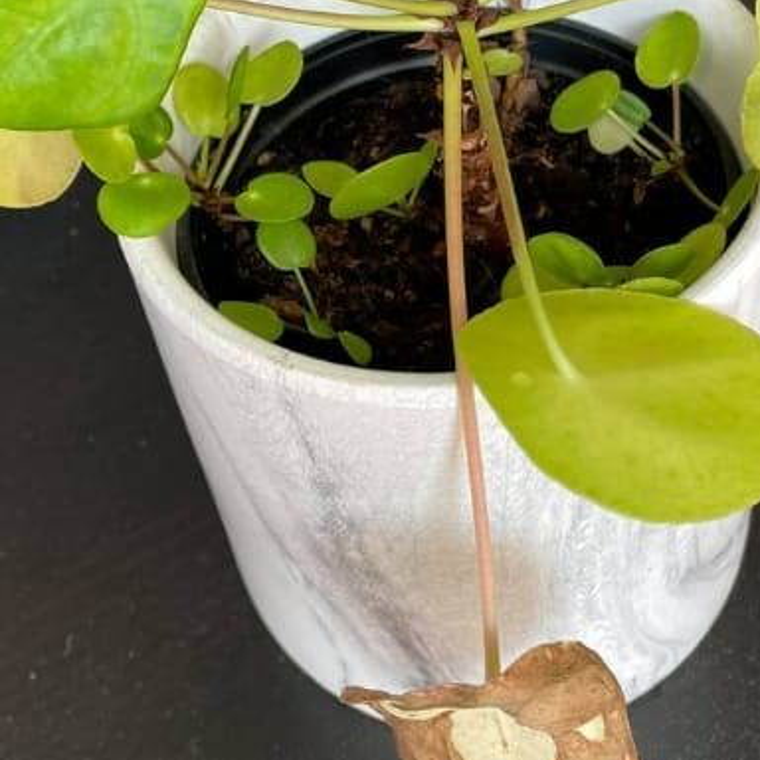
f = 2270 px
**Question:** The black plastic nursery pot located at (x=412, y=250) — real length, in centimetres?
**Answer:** 12.1

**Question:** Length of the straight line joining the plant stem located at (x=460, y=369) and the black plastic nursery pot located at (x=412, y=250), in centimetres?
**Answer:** 8.9

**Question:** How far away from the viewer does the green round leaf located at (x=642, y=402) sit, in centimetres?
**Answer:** 38.0

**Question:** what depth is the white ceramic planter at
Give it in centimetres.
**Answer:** 41.9

